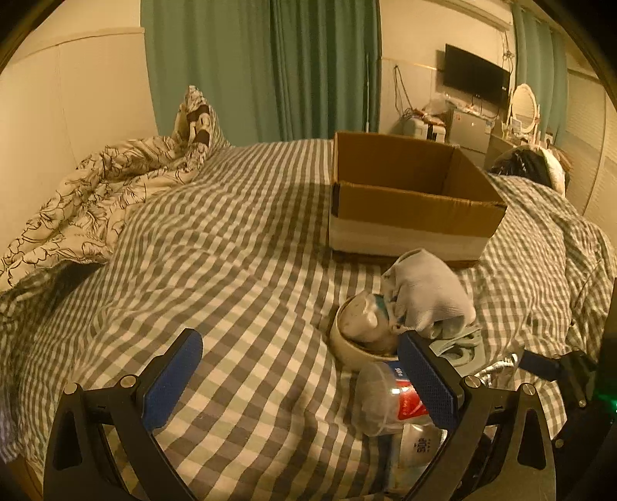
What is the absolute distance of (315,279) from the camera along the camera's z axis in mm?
272

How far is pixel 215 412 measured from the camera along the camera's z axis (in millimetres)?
101

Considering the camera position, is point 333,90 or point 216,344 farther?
point 333,90

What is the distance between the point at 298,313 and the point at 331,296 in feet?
0.159

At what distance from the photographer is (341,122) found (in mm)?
1896

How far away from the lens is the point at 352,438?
13.4 centimetres

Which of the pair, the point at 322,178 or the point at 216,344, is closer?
the point at 216,344

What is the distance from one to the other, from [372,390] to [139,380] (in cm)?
14.9

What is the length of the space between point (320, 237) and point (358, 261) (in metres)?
0.063

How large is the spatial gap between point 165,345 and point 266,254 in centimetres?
18.5

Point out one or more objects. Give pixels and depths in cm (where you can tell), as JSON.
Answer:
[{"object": "red label", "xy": [408, 404], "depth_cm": 12.4}, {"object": "open cardboard box", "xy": [409, 200], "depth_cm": 21.3}, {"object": "flowered duvet", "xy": [89, 193]}, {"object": "pillow", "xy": [197, 120], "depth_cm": 43.5}, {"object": "white bowl", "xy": [355, 343], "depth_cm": 19.2}, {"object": "TV", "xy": [476, 81]}]

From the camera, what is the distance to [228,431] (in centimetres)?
9.4

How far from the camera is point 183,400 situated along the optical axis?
9.9 cm

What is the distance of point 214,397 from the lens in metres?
0.108

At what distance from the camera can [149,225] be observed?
290 millimetres

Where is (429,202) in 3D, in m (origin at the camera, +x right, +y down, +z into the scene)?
(0.132, -0.062, 0.209)

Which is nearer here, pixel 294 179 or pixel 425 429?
pixel 425 429

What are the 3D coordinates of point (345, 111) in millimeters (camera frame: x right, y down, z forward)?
(427, -1388, 1830)
